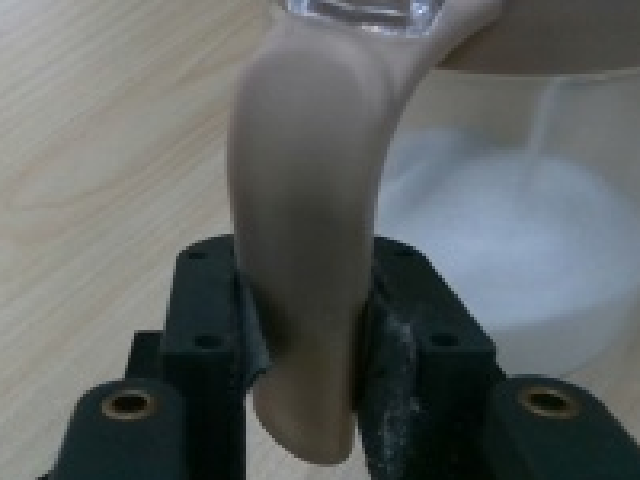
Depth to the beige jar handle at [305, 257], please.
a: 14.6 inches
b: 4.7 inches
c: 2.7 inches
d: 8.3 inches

c

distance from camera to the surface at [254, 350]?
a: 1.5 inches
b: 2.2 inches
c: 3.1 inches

c

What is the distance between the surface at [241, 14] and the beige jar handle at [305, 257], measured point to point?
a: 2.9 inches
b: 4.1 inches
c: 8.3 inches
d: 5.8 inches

c

